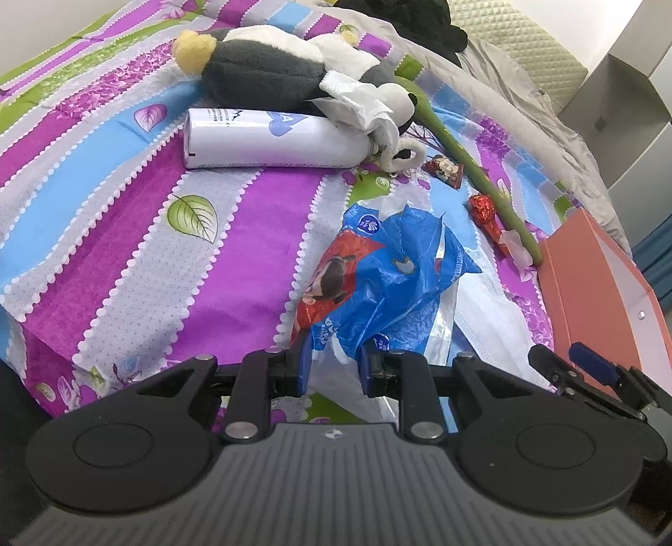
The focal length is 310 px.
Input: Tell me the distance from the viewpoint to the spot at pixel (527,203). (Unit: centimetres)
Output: 54.6
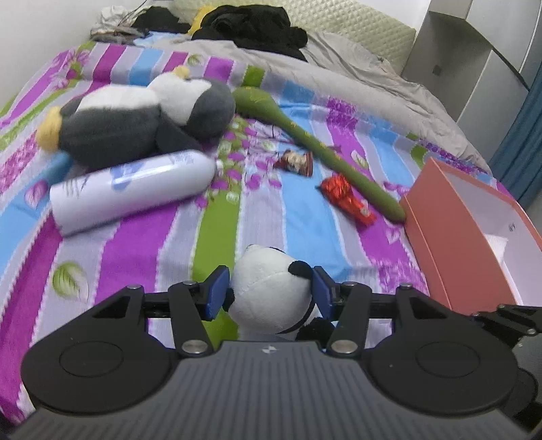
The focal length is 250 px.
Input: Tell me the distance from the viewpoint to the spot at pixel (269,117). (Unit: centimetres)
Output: 50.0
